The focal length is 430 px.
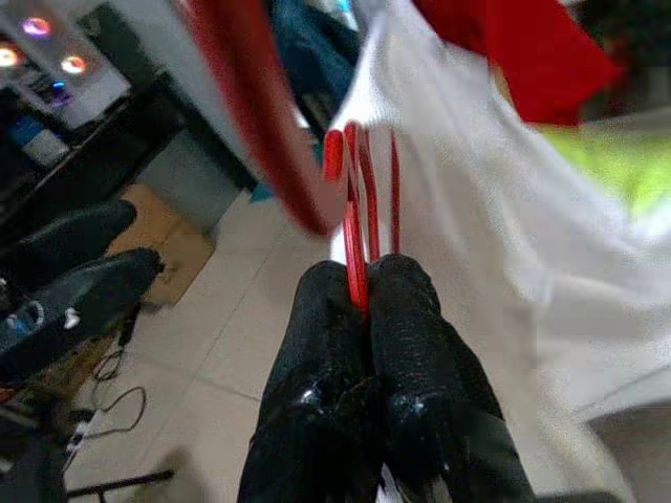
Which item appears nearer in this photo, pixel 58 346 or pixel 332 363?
pixel 332 363

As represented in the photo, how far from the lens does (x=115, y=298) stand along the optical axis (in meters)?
0.180

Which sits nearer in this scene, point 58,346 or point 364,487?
point 364,487

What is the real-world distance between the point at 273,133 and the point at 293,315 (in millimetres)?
31

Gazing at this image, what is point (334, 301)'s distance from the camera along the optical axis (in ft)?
0.239

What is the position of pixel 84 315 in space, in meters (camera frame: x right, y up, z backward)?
(-0.102, -0.027, -0.172)

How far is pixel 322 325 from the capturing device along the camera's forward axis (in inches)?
2.64

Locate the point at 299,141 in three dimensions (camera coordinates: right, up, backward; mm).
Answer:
(-6, 16, -65)

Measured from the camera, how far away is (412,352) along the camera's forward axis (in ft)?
0.203

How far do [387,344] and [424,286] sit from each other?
0.018 m

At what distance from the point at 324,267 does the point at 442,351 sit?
0.029 meters

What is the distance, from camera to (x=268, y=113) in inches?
2.54

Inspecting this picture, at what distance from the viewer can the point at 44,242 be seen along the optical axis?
0.720ft

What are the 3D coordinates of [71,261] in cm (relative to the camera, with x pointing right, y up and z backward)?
(-14.2, -0.7, -22.8)

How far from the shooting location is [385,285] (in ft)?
0.255

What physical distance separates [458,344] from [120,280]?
0.157m

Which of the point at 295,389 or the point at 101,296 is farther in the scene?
the point at 101,296

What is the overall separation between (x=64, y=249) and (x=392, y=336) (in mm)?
222

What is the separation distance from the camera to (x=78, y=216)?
0.229m

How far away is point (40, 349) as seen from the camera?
168 millimetres

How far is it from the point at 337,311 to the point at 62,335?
149mm
